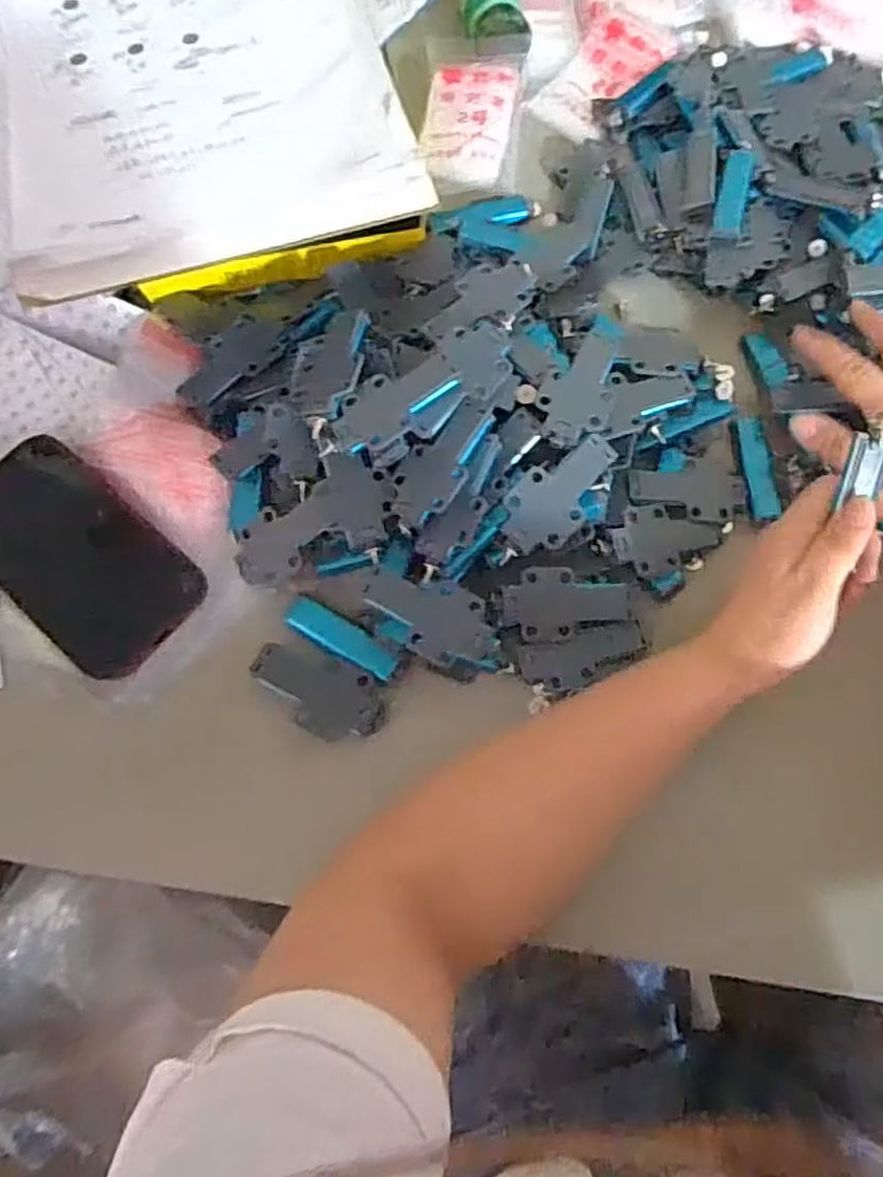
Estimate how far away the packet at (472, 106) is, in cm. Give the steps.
Edges: (475, 40), (460, 193)
Real span ≈ 12.3 cm
Span in the image = sqrt((475 - 460)^2 + (193 - 40)^2) = 154 px
Focal length ≈ 730 px
Depth = focal length * real span / span in the image = 730 * 12.3 / 154 = 58.3 cm
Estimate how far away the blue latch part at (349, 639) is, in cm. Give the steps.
Edges: (288, 608), (398, 671)
Real span ≈ 7.3 cm
Span in the image = sqrt((398 - 288)^2 + (671 - 608)^2) = 127 px
Depth = focal length * real span / span in the image = 730 * 7.3 / 127 = 42.0 cm
